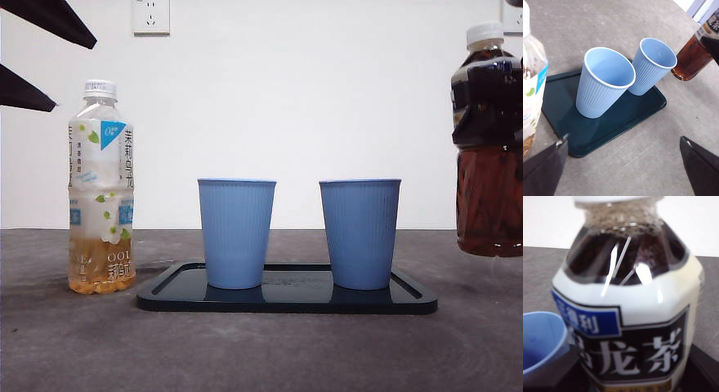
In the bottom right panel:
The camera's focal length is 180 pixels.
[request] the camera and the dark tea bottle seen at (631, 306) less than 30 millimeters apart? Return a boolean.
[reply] false
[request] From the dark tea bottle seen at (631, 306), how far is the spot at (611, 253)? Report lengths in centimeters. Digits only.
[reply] 1.7
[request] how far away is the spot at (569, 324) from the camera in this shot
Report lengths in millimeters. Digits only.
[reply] 65
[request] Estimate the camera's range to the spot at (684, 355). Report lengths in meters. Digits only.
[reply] 0.086
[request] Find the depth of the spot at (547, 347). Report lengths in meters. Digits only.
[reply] 0.235
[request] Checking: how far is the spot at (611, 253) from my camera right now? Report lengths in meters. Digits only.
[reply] 0.057
